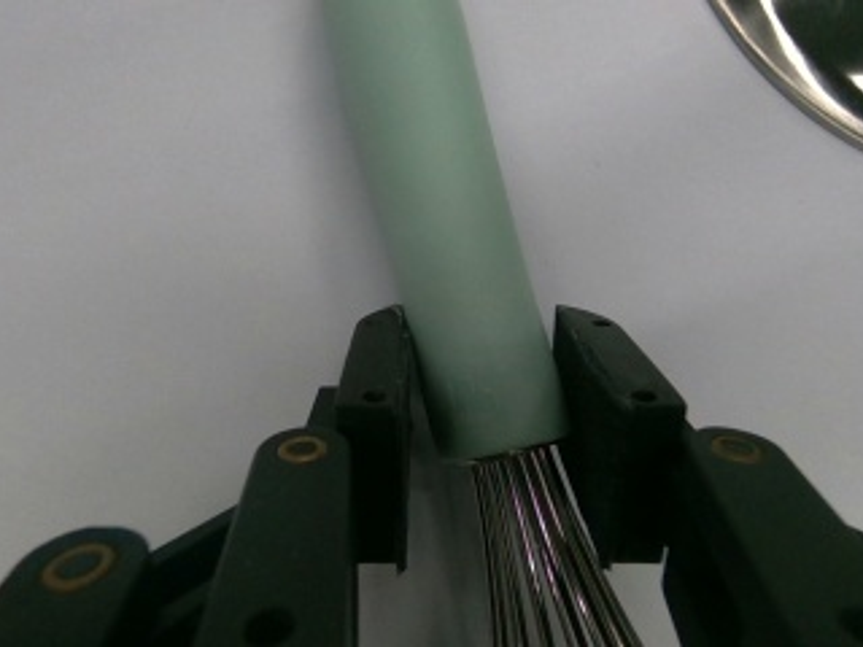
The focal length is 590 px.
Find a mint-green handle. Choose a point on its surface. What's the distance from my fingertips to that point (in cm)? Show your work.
Where the fingertips would meet: at (471, 362), depth: about 11.4 cm
Mint-green handle: at (403, 52), depth: about 8.4 cm
Ahead = object depth - fingertip depth = 8.4 - 11.4 = -3.0 cm
Right of the fingertips: about -1.2 cm
Down from the fingertips: about -4.6 cm
Straight-line distance = sqrt(ahead^2 + right^2 + down^2) = sqrt((-3.0)^2 + (-1.2)^2 + (-4.6)^2) = 5.6 cm
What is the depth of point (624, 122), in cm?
12.5
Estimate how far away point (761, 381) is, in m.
0.12
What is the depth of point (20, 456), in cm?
10.2
